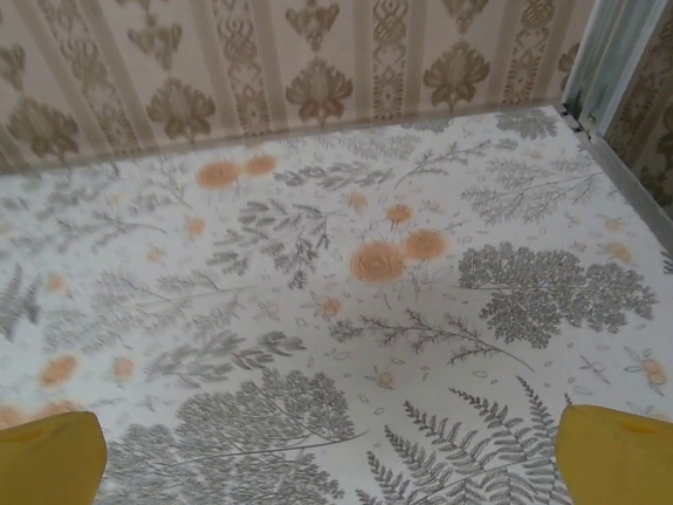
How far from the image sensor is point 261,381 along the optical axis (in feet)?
0.958

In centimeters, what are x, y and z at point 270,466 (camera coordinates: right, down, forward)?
(-3.8, 12.2, 25.8)

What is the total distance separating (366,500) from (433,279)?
15.7cm

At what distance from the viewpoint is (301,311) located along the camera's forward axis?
325 mm

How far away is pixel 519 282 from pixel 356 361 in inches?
5.21

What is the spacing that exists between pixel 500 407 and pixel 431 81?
1.101 feet

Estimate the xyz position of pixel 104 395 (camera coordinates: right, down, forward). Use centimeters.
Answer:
(-15.1, 9.3, 29.1)

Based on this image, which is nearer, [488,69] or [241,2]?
[241,2]

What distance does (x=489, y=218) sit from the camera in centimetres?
37.3

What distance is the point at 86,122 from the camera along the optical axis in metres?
0.457

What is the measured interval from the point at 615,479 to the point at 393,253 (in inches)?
10.99

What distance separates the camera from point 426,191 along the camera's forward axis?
398 millimetres

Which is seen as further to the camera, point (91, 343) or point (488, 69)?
point (488, 69)

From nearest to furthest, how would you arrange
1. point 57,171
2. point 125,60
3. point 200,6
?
point 200,6, point 125,60, point 57,171

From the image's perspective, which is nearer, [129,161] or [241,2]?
[241,2]

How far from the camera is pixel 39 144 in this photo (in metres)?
0.468

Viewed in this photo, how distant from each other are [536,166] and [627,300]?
0.145 metres

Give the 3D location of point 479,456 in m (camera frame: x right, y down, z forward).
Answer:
(0.080, 0.115, 0.256)

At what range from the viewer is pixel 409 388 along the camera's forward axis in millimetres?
284

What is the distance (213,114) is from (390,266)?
0.846 ft

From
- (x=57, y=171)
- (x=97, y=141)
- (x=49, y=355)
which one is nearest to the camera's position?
(x=49, y=355)

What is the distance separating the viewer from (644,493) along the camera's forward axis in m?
0.071

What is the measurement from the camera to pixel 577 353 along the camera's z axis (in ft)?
0.963
